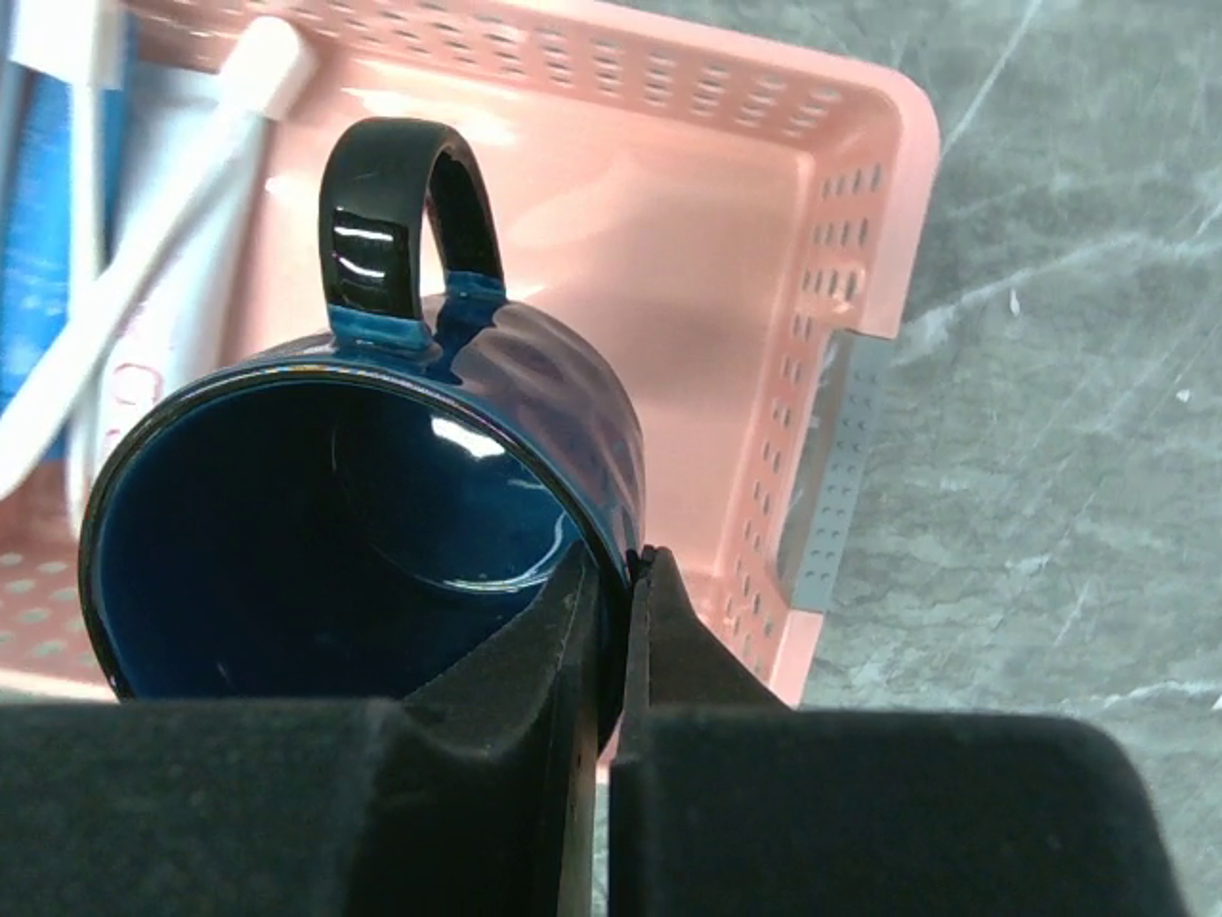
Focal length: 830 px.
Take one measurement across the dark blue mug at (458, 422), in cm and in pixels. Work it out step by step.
Real span ~ 7.8 cm
Edge pixels: (165, 400), (639, 436)
Apparent span = sqrt((639 - 165)**2 + (436 - 400)**2) = 475 px
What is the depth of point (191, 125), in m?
0.267
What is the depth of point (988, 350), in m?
0.306
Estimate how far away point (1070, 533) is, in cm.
32.4
